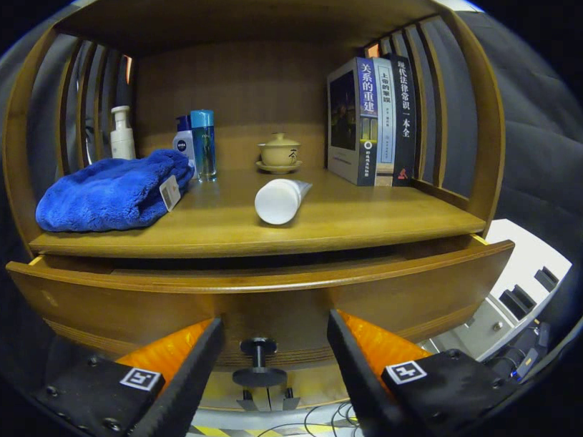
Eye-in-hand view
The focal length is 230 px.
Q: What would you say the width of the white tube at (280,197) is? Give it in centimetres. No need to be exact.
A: That'd be about 4 cm.
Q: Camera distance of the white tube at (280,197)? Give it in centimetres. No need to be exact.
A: Approximately 19 cm.
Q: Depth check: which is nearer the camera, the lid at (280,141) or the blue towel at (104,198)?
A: That's the blue towel.
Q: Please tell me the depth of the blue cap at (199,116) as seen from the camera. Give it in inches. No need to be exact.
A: That's 14 in.
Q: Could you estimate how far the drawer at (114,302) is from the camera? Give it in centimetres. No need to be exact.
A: The drawer at (114,302) sits about 13 cm away.
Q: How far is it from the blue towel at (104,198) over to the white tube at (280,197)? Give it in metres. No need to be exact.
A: That's roughly 0.16 m.
